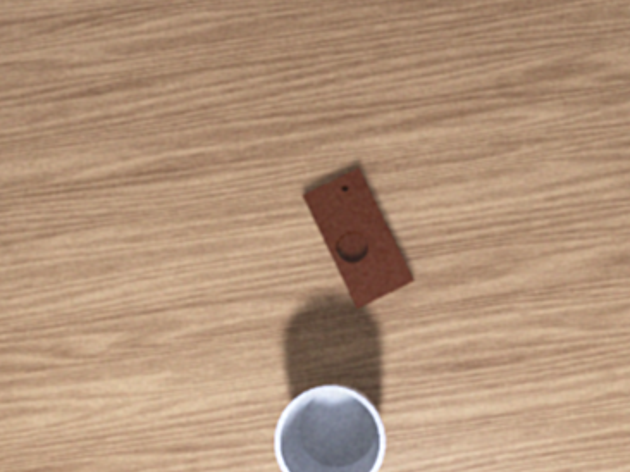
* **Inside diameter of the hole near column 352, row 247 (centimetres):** 2.5 cm
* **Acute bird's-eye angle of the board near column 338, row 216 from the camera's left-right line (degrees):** 65°
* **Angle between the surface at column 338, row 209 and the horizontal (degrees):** 0°
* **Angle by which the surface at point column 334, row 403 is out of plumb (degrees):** 90°
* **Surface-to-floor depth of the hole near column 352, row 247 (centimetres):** 0.9 cm
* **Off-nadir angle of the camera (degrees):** 11°
